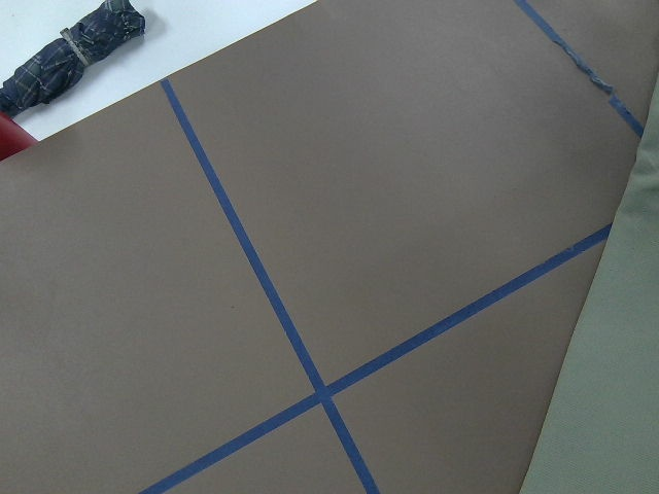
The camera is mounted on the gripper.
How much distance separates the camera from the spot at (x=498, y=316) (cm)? Looks like 43.5 cm.
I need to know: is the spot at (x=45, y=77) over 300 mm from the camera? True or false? True.
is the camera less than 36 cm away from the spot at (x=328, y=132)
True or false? False.
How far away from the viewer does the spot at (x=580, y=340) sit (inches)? It's roughly 16.5 in from the lens.
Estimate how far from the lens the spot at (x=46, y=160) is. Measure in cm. 53.6 cm, roughly.
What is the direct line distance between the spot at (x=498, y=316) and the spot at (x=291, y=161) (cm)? About 25.8 cm apart.
